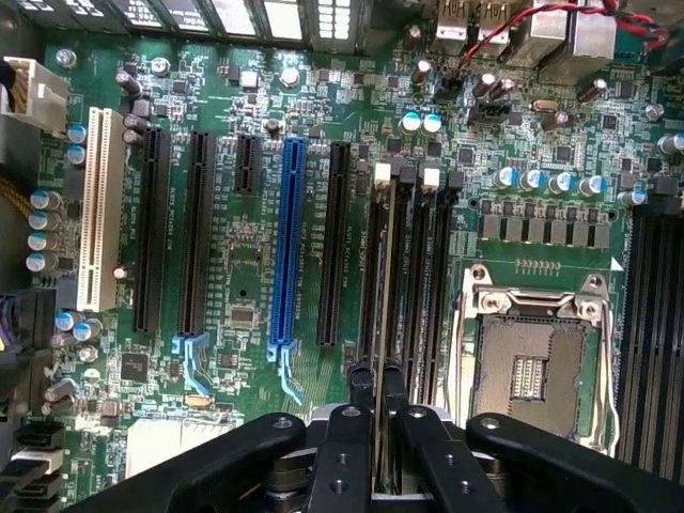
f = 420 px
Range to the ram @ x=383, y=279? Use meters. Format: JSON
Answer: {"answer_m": 0.191}
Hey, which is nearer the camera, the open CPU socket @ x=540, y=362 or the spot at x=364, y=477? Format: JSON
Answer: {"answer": "spot at x=364, y=477"}
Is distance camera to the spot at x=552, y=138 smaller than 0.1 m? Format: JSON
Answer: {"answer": false}
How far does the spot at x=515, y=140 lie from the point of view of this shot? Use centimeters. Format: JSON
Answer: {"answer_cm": 19.5}
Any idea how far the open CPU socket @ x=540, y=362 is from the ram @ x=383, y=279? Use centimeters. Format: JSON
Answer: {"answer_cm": 8.5}
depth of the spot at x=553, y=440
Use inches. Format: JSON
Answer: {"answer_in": 3.7}
